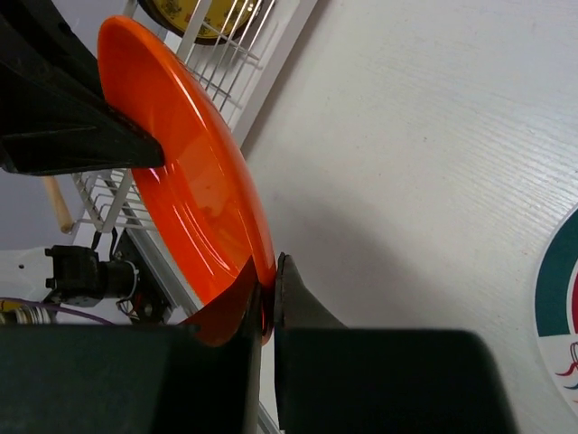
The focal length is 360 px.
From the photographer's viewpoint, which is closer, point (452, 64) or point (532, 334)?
point (532, 334)

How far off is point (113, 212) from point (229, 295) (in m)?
0.359

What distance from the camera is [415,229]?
1.055ft

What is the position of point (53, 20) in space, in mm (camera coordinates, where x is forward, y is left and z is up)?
(183, 123, 105)

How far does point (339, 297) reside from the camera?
0.364 m

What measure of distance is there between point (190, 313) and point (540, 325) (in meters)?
0.429

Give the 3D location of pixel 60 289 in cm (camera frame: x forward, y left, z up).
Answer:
(49.5, 32.3, -9.5)

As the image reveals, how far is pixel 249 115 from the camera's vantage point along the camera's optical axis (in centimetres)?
45.1

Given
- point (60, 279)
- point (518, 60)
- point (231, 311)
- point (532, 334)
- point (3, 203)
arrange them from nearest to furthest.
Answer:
point (231, 311) < point (532, 334) < point (518, 60) < point (60, 279) < point (3, 203)

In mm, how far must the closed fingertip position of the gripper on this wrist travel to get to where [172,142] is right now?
87

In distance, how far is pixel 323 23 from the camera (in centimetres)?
42.4

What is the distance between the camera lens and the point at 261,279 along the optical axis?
11.0cm

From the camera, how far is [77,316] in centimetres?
73.1

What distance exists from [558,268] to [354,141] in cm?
21.6

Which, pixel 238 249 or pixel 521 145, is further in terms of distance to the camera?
pixel 521 145

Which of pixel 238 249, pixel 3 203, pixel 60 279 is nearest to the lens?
pixel 238 249

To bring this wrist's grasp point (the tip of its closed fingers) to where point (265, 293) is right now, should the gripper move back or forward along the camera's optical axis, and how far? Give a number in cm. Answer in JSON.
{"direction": "back", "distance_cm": 5.0}

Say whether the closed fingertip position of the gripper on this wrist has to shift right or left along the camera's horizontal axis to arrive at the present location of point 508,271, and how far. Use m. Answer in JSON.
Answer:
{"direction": "right", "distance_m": 0.176}

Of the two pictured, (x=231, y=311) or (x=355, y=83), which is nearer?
(x=231, y=311)

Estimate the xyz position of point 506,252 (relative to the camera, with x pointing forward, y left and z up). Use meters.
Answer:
(0.273, -0.169, -0.024)

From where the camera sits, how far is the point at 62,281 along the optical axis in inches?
19.46

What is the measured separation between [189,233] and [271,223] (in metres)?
0.231

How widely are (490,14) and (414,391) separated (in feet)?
1.217

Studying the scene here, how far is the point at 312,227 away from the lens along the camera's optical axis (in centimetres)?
39.8

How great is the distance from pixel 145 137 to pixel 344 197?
232 mm

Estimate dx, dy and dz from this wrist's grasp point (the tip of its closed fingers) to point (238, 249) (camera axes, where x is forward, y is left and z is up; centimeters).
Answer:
(3.2, 1.9, 0.3)

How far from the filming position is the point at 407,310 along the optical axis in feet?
1.040
